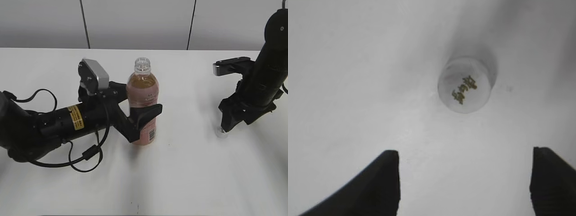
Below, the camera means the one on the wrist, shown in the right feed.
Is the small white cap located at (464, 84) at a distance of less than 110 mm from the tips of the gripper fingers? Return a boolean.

true

